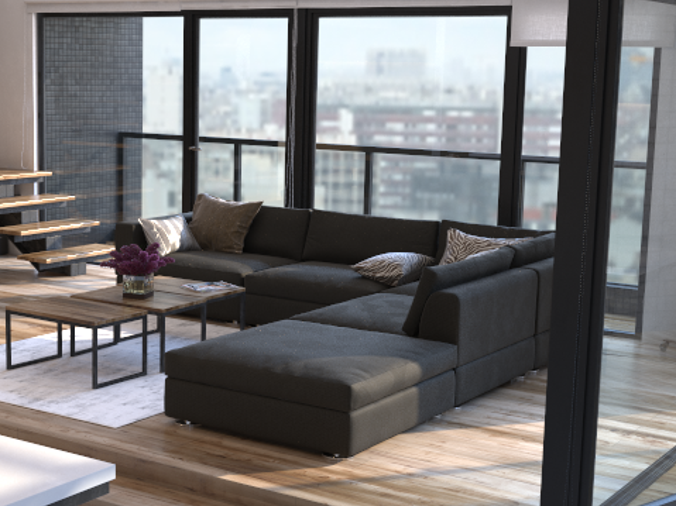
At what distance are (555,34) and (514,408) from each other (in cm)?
276

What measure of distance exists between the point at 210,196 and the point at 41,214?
231 centimetres

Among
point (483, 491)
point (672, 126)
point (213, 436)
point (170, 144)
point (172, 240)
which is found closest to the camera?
point (672, 126)

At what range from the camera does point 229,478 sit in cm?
499

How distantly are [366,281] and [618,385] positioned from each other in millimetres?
3414

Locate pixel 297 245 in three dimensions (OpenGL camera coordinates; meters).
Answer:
(-0.28, 0.05, -8.46)

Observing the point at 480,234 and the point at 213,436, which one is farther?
the point at 480,234

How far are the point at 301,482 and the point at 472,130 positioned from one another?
394cm

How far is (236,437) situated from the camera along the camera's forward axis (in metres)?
5.54

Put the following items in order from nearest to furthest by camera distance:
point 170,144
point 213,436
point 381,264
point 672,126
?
point 672,126 < point 213,436 < point 381,264 < point 170,144

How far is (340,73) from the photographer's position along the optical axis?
29.0ft

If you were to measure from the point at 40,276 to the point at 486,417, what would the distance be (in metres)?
4.66

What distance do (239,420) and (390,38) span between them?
3.90 meters

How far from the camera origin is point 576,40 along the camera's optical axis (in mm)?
4134

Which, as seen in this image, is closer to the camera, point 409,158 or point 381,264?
point 381,264

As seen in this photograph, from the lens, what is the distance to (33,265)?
9762 millimetres

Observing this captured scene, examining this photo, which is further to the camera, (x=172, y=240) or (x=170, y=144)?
(x=170, y=144)

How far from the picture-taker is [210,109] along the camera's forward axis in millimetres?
9451

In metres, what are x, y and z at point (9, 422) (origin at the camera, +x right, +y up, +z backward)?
(-1.51, -0.78, -5.65)

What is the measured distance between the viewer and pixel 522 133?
26.8 ft

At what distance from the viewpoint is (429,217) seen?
8.60m

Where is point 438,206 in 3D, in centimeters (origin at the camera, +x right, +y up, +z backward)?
(68, 31, -855)

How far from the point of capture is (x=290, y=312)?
7681mm
